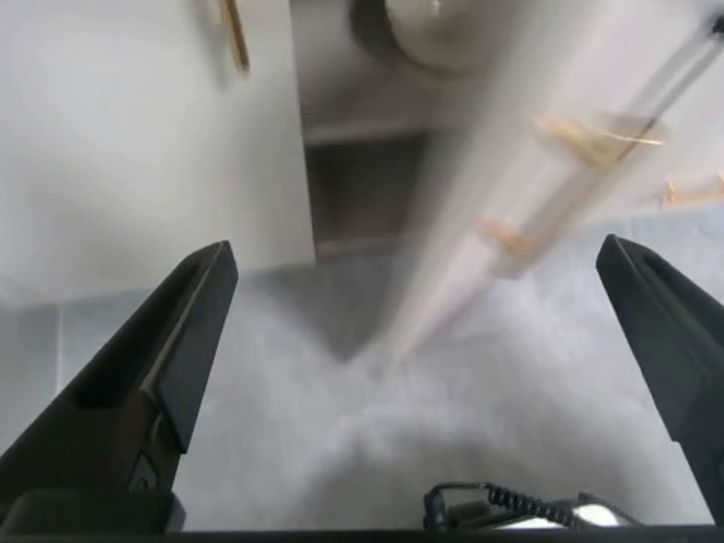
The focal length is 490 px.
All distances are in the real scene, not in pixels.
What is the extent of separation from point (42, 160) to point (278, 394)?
505mm

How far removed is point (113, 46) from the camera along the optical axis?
327 mm

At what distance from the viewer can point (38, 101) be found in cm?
35.7

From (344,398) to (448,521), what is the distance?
29.3 cm

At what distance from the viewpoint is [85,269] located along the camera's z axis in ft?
2.02

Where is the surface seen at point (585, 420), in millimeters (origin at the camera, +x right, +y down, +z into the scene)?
(387, 257, 813)

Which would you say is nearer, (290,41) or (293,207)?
(290,41)

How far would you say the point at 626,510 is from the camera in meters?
0.78

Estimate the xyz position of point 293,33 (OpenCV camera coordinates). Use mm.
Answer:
(-49, -170, 348)

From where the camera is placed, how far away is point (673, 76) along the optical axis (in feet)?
1.56

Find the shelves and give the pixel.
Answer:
(355, 128)

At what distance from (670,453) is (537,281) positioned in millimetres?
376

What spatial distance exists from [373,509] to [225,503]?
0.23m

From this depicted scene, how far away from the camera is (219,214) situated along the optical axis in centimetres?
56.2

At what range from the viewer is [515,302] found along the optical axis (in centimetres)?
88.1

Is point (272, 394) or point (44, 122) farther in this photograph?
point (272, 394)

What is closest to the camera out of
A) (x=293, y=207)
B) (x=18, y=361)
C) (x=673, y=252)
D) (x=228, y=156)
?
(x=228, y=156)

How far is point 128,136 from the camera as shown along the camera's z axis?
0.41m
